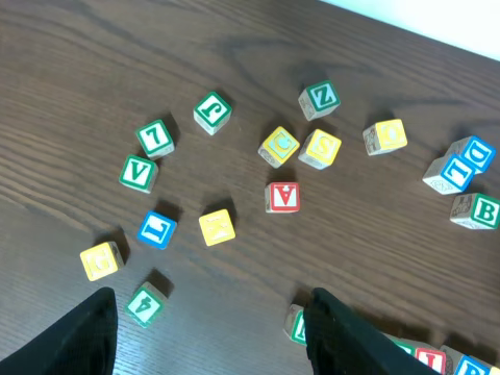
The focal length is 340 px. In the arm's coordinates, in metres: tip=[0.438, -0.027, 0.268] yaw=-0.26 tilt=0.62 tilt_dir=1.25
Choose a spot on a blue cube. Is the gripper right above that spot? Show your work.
Blue cube: pixel (156, 230)
Spot straight below the gripper: (195, 258)
Gap right in the picture ≈ -0.039 m
Gap up in the picture ≈ 0.029 m
Picture right, in the arm's axes = (cos(yaw), sin(yaw)) = (cos(-0.26), sin(-0.26)) = (0.966, -0.257)
Picture up, in the arm's axes = (-sin(yaw), cos(yaw)) = (0.257, 0.966)
Move = gap right × picture right + gap up × picture up = -0.039 × (0.966, -0.257) + 0.029 × (0.257, 0.966) = (-0.030, 0.038) m
Target = tip + move = (0.438, -0.027) + (-0.030, 0.038) = (0.408, 0.011) m
Length of the move = √((-0.030)² + 0.038²) = 0.048 m
Lined up (within 0.02 m)? 0.048 ≥ 0.02, so no
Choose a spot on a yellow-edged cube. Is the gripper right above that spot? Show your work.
Yellow-edged cube: pixel (100, 258)
Spot straight below the gripper: (195, 258)
Gap right in the picture ≈ -0.093 m
Gap up in the picture ≈ 0.000 m
Picture right, in the arm's axes = (cos(yaw), sin(yaw)) = (cos(-0.26), sin(-0.26)) = (0.966, -0.257)
Picture up, in the arm's axes = (-sin(yaw), cos(yaw)) = (0.257, 0.966)
Move = gap right × picture right + gap up × picture up = -0.093 × (0.966, -0.257) + 0.000 × (0.257, 0.966) = (-0.090, 0.024) m
Target = tip + move = (0.438, -0.027) + (-0.090, 0.024) = (0.348, -0.003) m
Length of the move = √((-0.090)² + 0.024²) = 0.093 m
Lined up (within 0.02 m)? 0.093 ≥ 0.02, so no
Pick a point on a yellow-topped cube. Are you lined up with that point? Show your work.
Yellow-topped cube: pixel (217, 225)
Spot straight below the gripper: (195, 258)
Gap right in the picture ≈ 0.021 m
Gap up in the picture ≈ 0.035 m
Picture right, in the arm's axes = (cos(yaw), sin(yaw)) = (cos(-0.26), sin(-0.26)) = (0.966, -0.257)
Picture up, in the arm's axes = (-sin(yaw), cos(yaw)) = (0.257, 0.966)
Move = gap right × picture right + gap up × picture up = 0.021 × (0.966, -0.257) + 0.035 × (0.257, 0.966) = (0.029, 0.028) m
Target = tip + move = (0.438, -0.027) + (0.029, 0.028) = (0.467, 0.001) m
Length of the move = √(0.029² + 0.028²) = 0.040 m
Lined up (within 0.02 m)? 0.040 ≥ 0.02, so no
